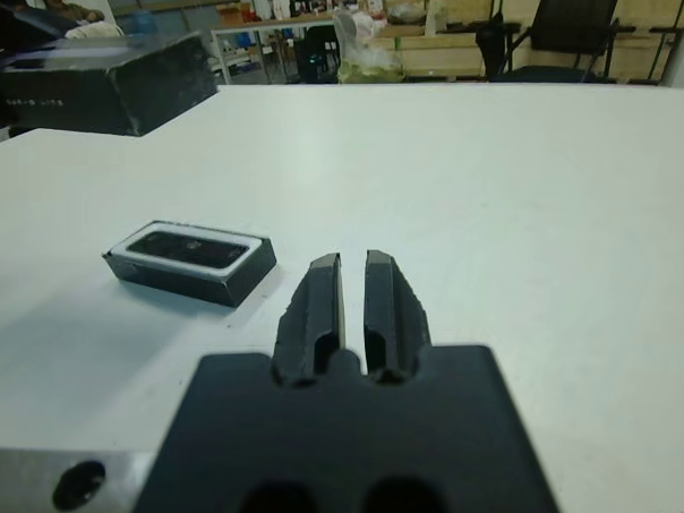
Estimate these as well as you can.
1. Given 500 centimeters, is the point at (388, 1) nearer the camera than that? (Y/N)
Y.
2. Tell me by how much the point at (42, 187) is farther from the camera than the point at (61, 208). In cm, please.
Approximately 6.0 centimeters.
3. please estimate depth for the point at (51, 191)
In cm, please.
The camera is 40.3 centimeters from the point at (51, 191).
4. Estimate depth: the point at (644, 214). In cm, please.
The camera is 23.3 centimeters from the point at (644, 214).
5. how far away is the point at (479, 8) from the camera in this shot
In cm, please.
227.3 centimeters, roughly.
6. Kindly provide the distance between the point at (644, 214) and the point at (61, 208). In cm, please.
My estimate is 52.6 centimeters.
